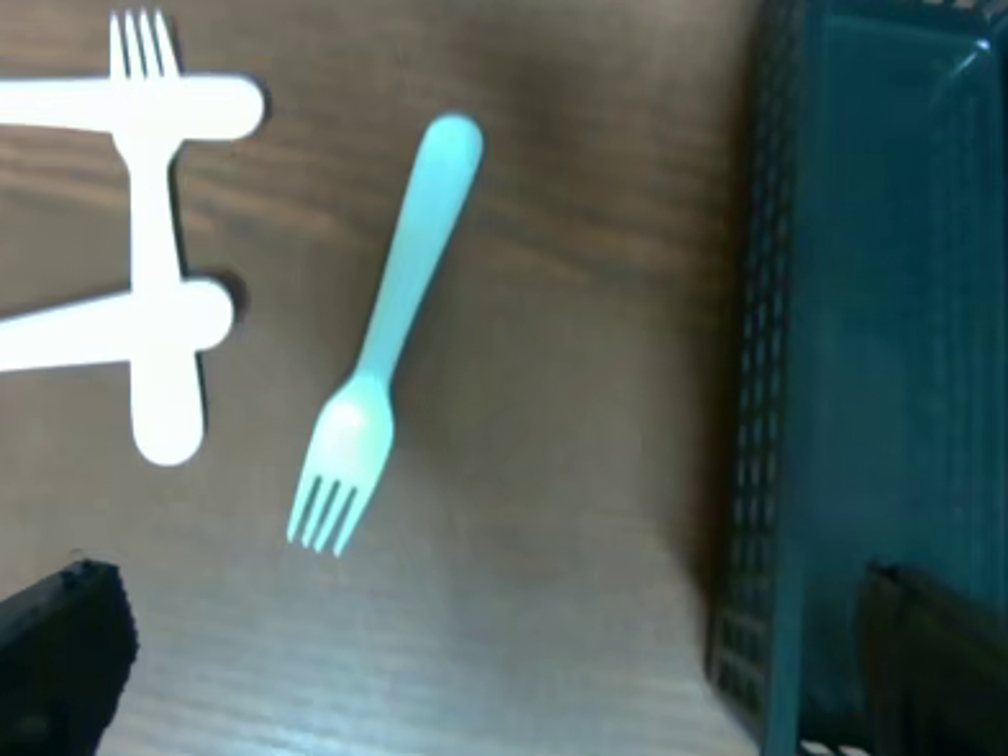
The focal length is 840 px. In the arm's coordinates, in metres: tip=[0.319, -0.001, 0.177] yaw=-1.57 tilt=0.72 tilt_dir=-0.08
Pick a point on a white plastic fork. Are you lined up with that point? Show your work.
White plastic fork: pixel (165, 390)
Going straight down, the gripper lands at: (436, 558)
Gap right in the picture ~ -0.093 m
Gap up in the picture ~ 0.053 m
Picture right, in the arm's axes = (cos(yaw), sin(yaw)) = (cos(-1.57), sin(-1.57)) = (0.001, -1.000)
Picture up, in the arm's axes = (-sin(yaw), cos(yaw)) = (1.000, 0.001)
Move = gap right * picture right + gap up * picture up = -0.093 * (0.001, -1.000) + 0.053 * (1.000, 0.001) = (0.053, 0.093) m
New position = tip + move = (0.319, -0.001) + (0.053, 0.093) = (0.372, 0.092) m
Distance to move = sqrt(0.053**2 + 0.093**2) = 0.107 m
Lined up (within 0.02 m)? 0.107 >= 0.02, so no
